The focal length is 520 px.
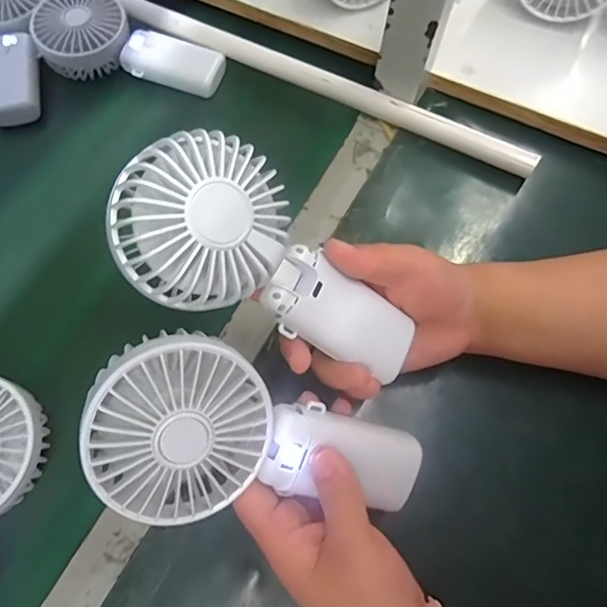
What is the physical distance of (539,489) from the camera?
35.6 centimetres

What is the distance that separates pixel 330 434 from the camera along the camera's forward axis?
285mm

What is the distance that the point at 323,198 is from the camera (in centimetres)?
42.4

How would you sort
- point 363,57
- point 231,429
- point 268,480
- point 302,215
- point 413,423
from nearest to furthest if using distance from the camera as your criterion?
1. point 231,429
2. point 268,480
3. point 413,423
4. point 302,215
5. point 363,57

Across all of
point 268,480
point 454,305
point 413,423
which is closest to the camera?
point 268,480

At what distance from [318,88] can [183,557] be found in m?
0.372

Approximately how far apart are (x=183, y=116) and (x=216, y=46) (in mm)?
72

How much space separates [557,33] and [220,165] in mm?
386

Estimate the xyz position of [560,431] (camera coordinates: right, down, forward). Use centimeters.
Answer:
(17.0, 8.4, 36.9)

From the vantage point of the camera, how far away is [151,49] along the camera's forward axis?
44.7cm

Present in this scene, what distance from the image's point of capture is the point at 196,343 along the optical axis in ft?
0.773

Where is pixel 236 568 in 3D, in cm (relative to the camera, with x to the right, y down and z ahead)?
(-4.0, 15.4, 31.4)

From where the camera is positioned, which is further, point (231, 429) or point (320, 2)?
point (320, 2)

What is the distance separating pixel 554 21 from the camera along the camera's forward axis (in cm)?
45.5

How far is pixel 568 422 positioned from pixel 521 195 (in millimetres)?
174

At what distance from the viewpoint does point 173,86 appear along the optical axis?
457 mm

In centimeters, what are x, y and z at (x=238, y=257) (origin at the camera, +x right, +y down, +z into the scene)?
(-3.1, -2.2, 24.2)

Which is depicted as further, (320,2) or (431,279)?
(320,2)

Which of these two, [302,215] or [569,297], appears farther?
[302,215]

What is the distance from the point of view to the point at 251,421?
0.833 ft

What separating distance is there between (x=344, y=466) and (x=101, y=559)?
0.170 meters

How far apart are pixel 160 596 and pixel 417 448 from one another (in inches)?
6.76

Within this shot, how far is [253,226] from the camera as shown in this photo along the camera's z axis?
0.806ft
